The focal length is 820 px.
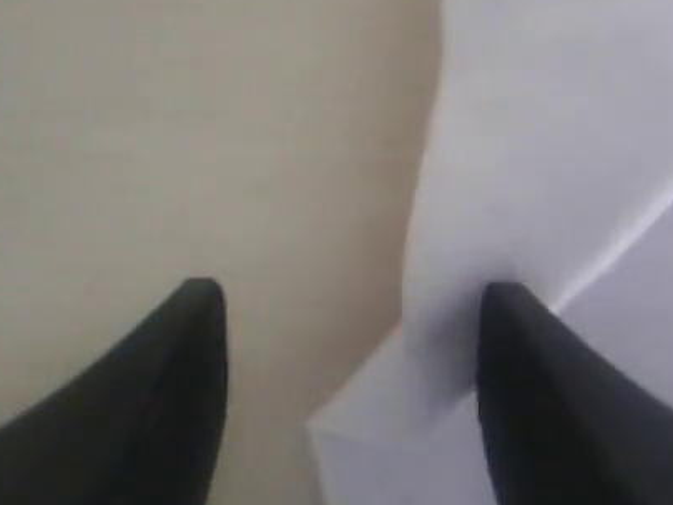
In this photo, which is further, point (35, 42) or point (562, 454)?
point (35, 42)

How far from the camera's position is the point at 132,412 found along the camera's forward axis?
8.1 centimetres

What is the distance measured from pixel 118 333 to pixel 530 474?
0.07 m

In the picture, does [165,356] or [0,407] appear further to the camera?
[0,407]

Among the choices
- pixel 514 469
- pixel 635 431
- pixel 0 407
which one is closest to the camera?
pixel 635 431

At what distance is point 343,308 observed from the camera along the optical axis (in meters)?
0.15

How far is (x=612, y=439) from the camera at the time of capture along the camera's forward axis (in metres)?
0.08

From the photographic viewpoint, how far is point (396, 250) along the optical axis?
0.15m

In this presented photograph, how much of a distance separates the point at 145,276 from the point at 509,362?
0.219ft

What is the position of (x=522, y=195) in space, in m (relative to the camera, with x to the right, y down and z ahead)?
(0.029, -0.009, 0.128)

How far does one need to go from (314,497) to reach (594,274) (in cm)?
6.0

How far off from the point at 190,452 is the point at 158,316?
0.65 inches

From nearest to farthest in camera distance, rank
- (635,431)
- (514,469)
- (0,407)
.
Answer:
(635,431)
(514,469)
(0,407)

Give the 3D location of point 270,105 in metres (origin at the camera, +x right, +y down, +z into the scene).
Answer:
(-0.012, -0.027, 0.149)

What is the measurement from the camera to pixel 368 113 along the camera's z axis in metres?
0.15

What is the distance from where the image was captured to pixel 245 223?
14.6cm

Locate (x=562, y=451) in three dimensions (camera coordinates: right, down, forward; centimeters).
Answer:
(2.3, 2.0, 8.4)

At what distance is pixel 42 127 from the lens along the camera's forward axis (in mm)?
140

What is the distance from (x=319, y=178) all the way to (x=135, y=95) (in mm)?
36

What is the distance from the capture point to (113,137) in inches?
5.61

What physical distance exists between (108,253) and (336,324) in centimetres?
4.1

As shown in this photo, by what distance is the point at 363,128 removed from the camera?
153 millimetres

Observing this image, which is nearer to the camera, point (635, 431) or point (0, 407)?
point (635, 431)
